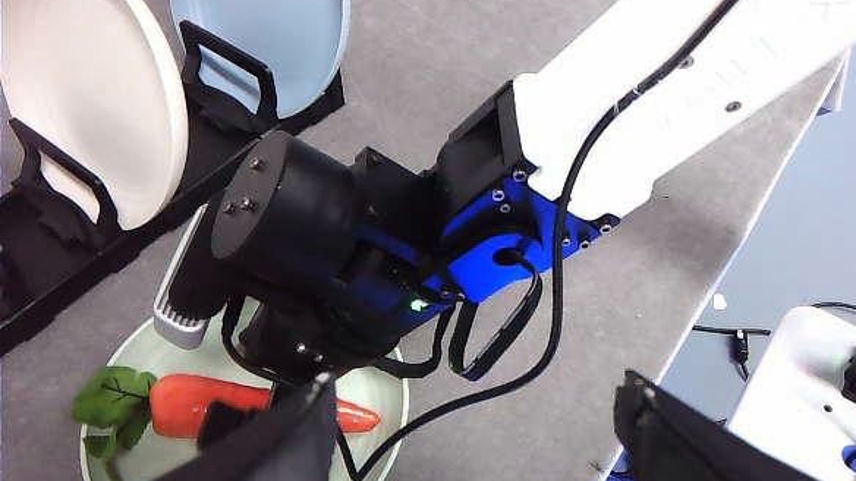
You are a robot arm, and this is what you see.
Query: Is the cream-white plate at pixel x=370, y=387 found on the right side of the jaws from the camera's view?
Result: no
Query: How far should I advance the hand so its fingertips are level with the cream-white plate at pixel x=370, y=387, in inches? Leave out the unit.
Result: 11.2
